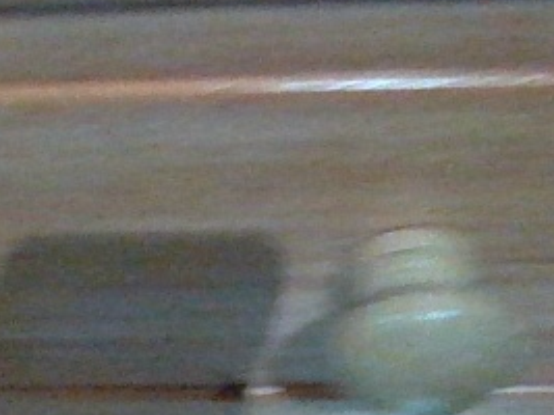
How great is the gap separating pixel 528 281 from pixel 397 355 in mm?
23

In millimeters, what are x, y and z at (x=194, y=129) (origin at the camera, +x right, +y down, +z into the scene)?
(-10, -9, 95)

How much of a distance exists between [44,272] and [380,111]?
0.051 m

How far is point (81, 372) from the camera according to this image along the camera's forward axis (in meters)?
0.133

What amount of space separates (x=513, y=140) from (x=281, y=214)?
0.029 metres

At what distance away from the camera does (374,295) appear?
11.0cm

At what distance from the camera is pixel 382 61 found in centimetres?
9.0

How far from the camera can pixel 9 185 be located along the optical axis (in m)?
0.100

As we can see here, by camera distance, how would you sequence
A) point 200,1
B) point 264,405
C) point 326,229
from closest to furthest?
point 200,1, point 326,229, point 264,405

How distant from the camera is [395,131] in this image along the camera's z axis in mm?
97

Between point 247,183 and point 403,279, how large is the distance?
24 mm

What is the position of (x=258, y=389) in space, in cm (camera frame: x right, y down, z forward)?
(-0.3, 3.0, 13.9)

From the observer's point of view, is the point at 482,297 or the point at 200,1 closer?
the point at 200,1

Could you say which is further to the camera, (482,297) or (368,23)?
(482,297)

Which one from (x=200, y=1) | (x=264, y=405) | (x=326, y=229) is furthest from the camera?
(x=264, y=405)

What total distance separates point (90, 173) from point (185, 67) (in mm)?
20

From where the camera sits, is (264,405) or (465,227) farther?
(264,405)

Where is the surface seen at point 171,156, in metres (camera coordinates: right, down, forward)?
(-0.013, -0.006, 0.098)

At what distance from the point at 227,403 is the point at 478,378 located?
0.158 feet

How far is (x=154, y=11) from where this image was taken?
8.4cm

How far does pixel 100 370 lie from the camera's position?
0.132 meters

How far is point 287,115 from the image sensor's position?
0.094 meters

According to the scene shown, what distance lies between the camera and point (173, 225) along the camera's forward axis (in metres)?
0.107
